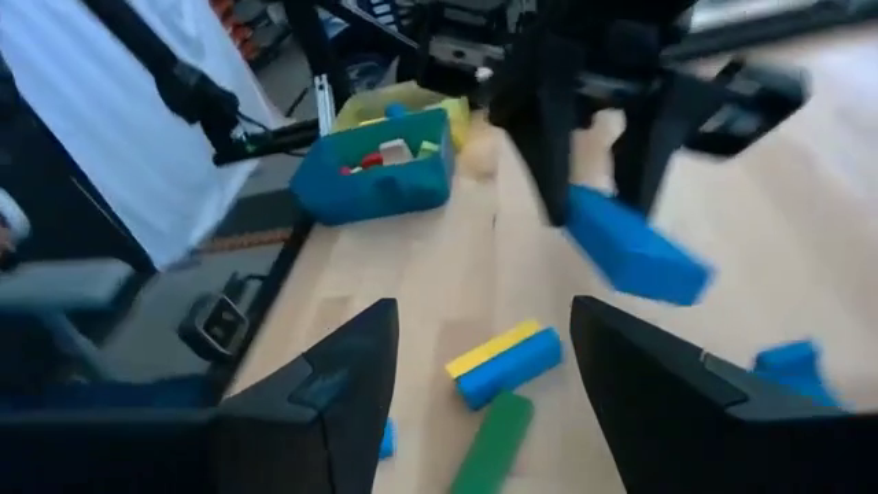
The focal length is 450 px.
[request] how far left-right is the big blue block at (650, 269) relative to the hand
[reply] 5.5 centimetres right
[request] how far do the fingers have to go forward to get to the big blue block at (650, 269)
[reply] around 2.9 centimetres
